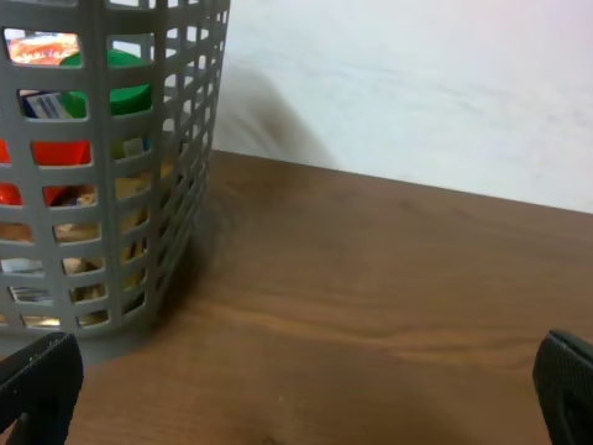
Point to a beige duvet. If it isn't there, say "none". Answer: none
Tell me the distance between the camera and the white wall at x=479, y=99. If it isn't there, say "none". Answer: 54.8 centimeters
